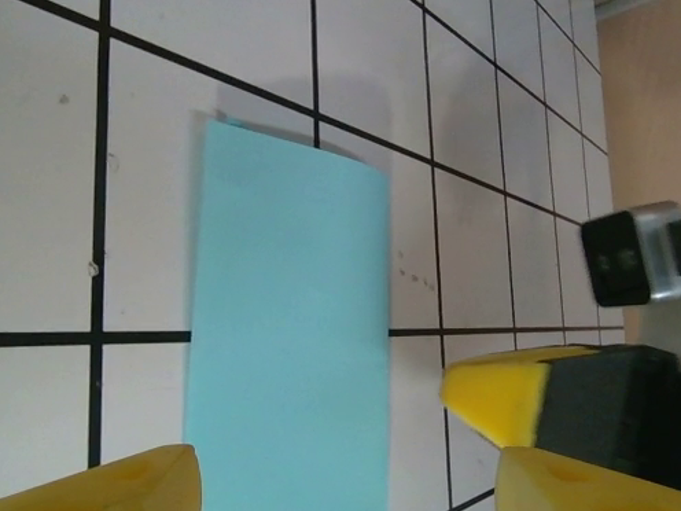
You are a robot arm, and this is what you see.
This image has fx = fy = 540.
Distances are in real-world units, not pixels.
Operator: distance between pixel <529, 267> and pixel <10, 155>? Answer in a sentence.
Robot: I'd say 36.1 cm.
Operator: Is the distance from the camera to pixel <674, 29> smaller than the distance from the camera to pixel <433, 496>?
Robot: No
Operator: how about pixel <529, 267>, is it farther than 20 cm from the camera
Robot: Yes
